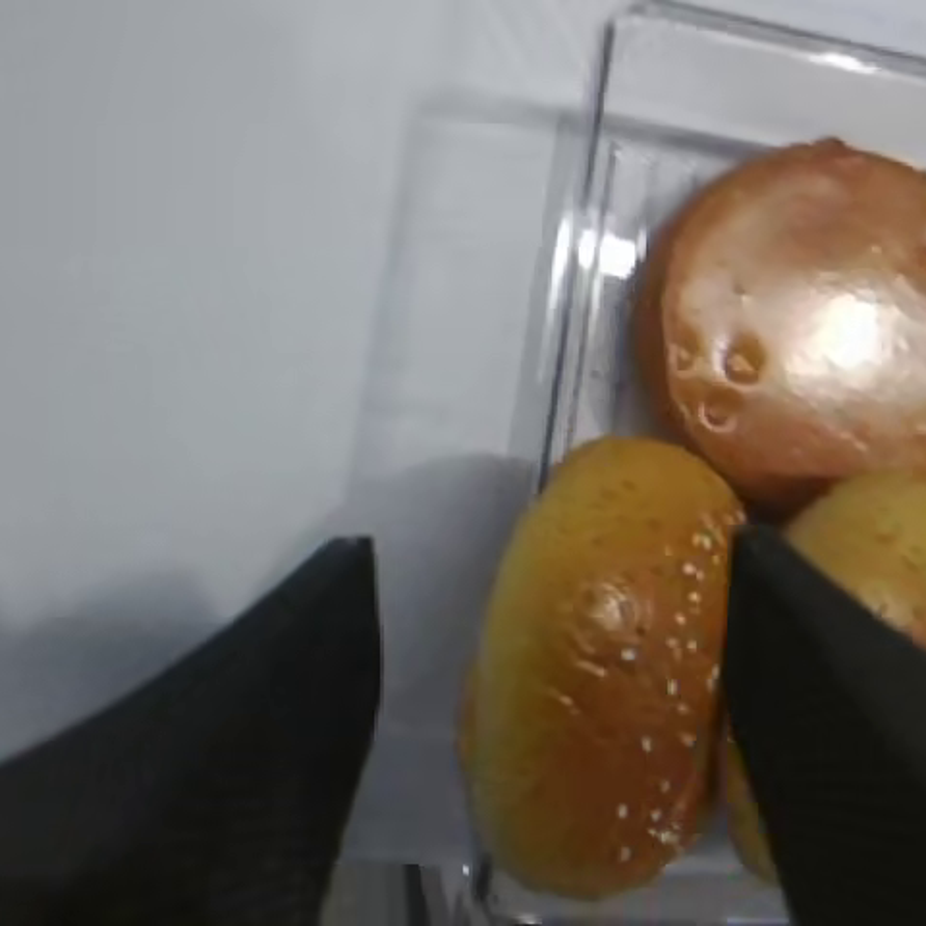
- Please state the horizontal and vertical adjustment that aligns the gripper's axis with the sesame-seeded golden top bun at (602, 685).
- Right: 9 mm; down: 29 mm.
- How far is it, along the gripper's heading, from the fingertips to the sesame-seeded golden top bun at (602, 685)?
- ~28 mm.
